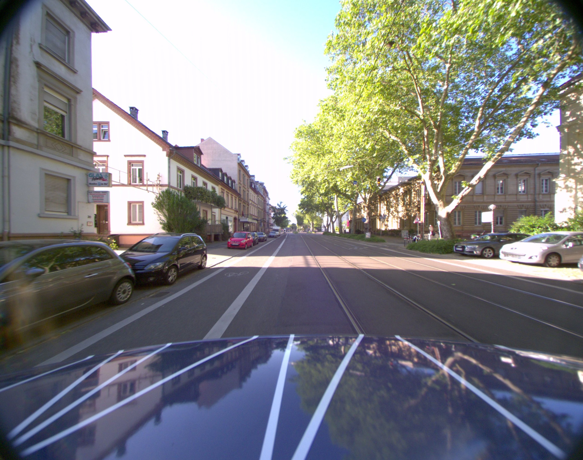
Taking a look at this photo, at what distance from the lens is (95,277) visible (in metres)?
4.13

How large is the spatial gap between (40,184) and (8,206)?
1404 millimetres

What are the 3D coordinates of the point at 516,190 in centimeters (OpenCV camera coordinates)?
(3073, -574, 2807)

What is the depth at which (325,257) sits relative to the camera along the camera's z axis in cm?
1235

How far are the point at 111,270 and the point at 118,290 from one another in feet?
1.51

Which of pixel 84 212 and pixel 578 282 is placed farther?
pixel 84 212

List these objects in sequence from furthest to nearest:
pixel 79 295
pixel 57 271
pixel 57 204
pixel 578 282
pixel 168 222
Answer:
1. pixel 168 222
2. pixel 57 204
3. pixel 578 282
4. pixel 57 271
5. pixel 79 295

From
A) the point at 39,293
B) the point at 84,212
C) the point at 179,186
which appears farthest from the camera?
the point at 179,186

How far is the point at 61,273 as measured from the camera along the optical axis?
450 centimetres

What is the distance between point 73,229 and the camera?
31.3 ft

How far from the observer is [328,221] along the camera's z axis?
7015cm

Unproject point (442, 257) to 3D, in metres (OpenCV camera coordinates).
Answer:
(9.39, 1.57, 12.81)

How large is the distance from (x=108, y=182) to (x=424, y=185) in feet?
71.9

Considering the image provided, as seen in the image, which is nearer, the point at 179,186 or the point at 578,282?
the point at 578,282

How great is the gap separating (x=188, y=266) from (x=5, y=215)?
265 inches

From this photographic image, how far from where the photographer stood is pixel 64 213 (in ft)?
30.6

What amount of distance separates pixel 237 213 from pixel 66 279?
3482 cm

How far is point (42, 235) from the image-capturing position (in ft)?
27.5

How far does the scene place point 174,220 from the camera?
1642cm

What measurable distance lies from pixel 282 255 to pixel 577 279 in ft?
41.2

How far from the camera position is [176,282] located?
276 inches

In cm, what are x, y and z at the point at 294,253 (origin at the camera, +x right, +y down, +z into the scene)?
(14, 152, 1428)

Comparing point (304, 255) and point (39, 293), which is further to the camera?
point (304, 255)
